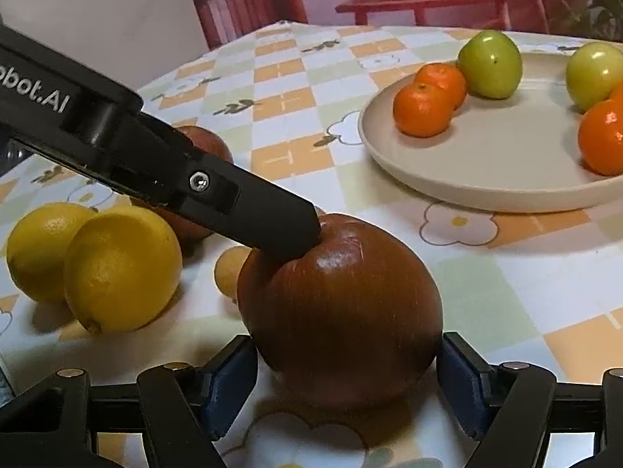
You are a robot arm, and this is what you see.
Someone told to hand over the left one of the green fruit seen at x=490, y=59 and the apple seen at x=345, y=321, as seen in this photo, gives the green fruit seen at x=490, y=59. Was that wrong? Yes
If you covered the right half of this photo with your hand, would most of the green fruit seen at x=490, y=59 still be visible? No
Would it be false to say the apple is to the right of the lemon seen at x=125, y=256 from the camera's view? No
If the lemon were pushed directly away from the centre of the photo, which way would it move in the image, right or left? Left
